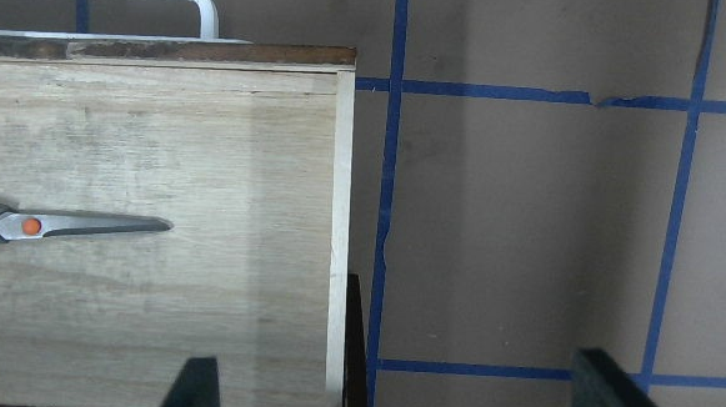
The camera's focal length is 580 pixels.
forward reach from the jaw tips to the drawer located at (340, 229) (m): 0.151
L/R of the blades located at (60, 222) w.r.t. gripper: left
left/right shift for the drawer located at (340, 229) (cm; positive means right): -1.7
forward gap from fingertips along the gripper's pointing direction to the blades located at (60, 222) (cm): 19.1
